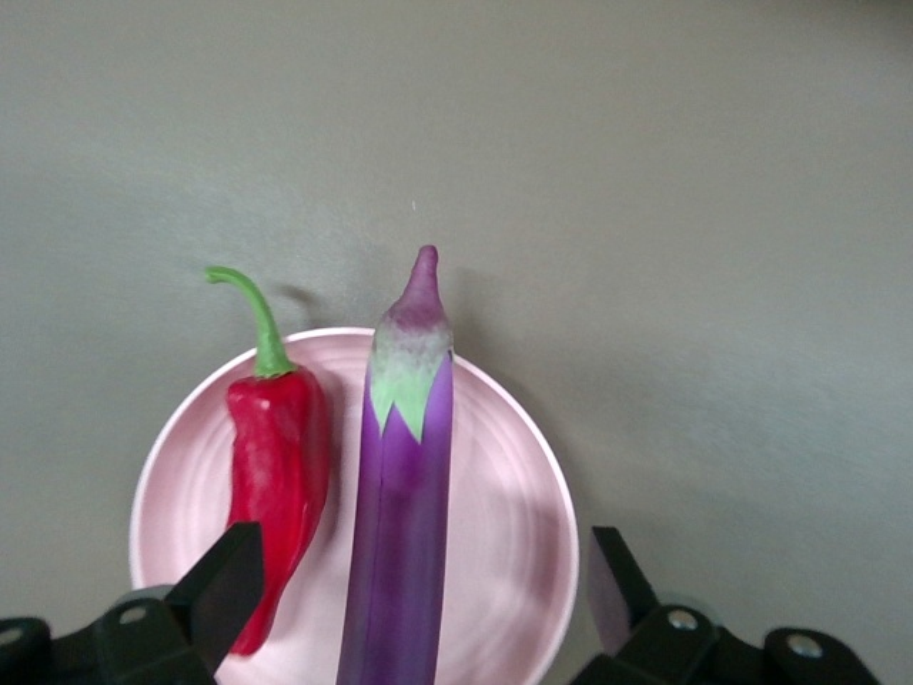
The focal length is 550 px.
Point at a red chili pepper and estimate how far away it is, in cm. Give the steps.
Location: (278, 457)
Edge pixels: (233, 461), (330, 454)
Span in the image = √((330 − 233)² + (461 − 454)²) = 97 px
Actual span ≈ 4.1 cm
Depth = focal length × actual span / span in the image = 550 × 4.1 / 97 = 23.2 cm
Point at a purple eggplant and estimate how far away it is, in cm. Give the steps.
Location: (405, 501)
Edge pixels: (360, 463), (449, 471)
Span in the image = √((449 − 360)² + (471 − 463)²) = 89 px
Actual span ≈ 3.5 cm
Depth = focal length × actual span / span in the image = 550 × 3.5 / 89 = 21.6 cm
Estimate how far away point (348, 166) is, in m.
0.26
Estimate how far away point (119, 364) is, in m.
0.27
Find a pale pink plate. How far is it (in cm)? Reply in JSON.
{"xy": [507, 471], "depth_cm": 25.3}
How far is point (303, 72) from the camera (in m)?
0.26
